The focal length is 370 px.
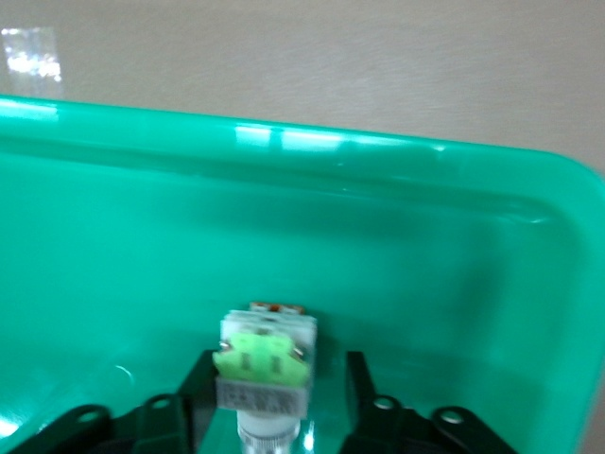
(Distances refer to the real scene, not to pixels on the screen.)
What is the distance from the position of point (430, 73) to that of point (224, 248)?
0.109 metres

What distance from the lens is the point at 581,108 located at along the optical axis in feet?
0.429

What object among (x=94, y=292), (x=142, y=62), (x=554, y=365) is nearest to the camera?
(x=554, y=365)

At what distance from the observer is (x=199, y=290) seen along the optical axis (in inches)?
6.65

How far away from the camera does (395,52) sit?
13.5 centimetres

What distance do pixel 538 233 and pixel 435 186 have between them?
4.3 cm

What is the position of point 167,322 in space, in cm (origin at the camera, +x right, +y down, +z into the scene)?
(-6.6, 4.4, 17.5)

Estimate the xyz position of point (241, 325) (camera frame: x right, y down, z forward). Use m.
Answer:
(-0.025, 0.037, 0.143)

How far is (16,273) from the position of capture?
0.180 metres

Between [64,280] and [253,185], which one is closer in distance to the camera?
[253,185]

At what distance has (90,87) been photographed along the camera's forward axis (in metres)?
0.154

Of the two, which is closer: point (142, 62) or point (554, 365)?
point (554, 365)

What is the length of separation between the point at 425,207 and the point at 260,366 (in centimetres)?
8.9

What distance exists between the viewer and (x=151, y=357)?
181 mm

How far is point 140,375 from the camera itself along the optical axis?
0.604 ft

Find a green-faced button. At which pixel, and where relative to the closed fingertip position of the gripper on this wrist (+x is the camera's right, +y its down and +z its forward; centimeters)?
(264,364), offset (-0.5, -1.2, -2.5)

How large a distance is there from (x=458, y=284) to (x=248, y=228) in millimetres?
92

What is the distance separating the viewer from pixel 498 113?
0.135 meters
